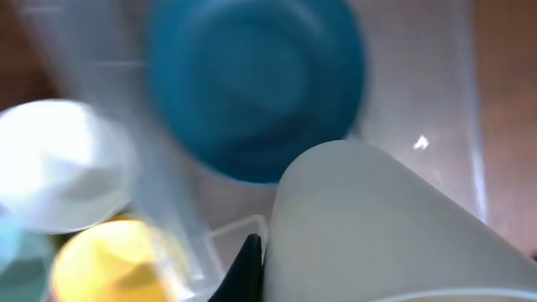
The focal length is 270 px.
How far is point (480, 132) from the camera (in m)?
0.401
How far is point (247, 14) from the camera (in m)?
0.270
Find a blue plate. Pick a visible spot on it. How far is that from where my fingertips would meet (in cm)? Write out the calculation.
Where the fingertips would meet: at (266, 248), depth: about 9.5 cm
Blue plate: at (258, 59), depth: about 28.3 cm
Forward = object depth - fingertip depth = 28.3 - 9.5 = 18.8 cm
Right of the fingertips: about -1.1 cm
Down from the fingertips: about -13.0 cm
Total distance = sqrt(forward^2 + right^2 + down^2) = sqrt(18.8^2 + (-1.1)^2 + (-13.0)^2) = 22.9 cm
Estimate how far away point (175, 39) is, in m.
0.253
